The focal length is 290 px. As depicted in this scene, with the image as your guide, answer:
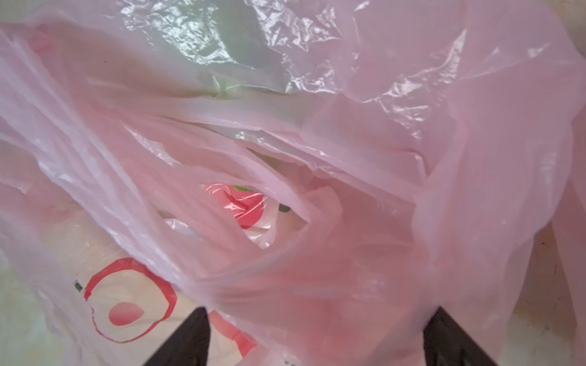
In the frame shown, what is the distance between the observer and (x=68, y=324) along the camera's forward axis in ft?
0.724

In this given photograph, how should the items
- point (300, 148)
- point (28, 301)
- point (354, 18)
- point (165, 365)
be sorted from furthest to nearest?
point (28, 301) > point (300, 148) > point (354, 18) > point (165, 365)

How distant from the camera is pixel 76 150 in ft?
0.361

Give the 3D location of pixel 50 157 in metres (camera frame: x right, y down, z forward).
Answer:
(-0.091, -0.009, 0.112)

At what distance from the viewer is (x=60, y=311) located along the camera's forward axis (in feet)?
0.721

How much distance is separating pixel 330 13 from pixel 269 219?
119 mm

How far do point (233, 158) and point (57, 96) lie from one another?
76 millimetres

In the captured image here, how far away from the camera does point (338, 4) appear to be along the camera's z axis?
121mm

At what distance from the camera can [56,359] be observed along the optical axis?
9.13 inches

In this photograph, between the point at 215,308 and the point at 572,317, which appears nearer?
the point at 215,308

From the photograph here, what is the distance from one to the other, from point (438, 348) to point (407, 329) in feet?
0.033

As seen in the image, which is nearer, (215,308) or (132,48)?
(215,308)

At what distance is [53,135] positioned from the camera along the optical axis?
0.368ft

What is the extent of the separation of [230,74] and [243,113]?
0.025 metres

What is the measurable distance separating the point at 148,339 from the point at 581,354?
0.917 feet

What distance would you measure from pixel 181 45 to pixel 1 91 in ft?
0.240

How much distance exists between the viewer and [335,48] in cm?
13.3

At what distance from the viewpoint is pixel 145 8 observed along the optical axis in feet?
0.467

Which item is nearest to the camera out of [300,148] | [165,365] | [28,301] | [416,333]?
[165,365]

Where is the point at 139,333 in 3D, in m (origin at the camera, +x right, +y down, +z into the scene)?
(-0.106, 0.097, 0.211)

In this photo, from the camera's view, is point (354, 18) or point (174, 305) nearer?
point (354, 18)

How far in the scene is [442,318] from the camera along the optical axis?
0.288 ft

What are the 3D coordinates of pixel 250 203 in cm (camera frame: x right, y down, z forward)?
(-2.6, 1.2, 18.6)
